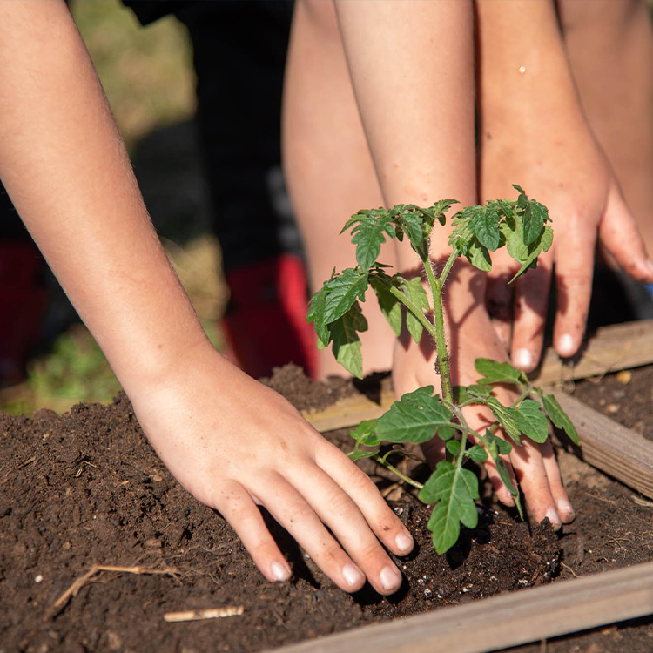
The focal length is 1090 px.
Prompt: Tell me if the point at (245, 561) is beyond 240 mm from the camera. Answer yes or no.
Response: yes

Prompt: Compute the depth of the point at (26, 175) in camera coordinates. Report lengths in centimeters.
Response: approx. 58.0 cm

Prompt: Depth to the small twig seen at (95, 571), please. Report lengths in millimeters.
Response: approx. 533 mm

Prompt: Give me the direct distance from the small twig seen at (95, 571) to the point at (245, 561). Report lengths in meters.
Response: approx. 0.077 m

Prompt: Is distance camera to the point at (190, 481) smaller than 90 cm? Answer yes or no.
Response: yes

